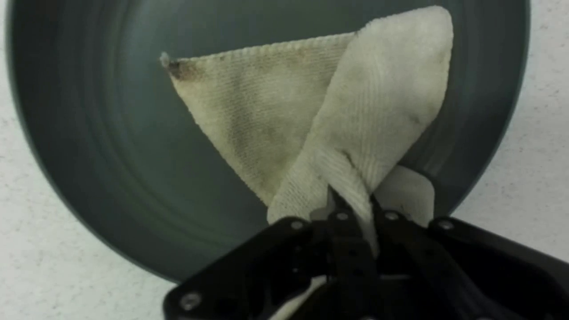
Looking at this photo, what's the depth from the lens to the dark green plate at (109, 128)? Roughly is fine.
18 cm
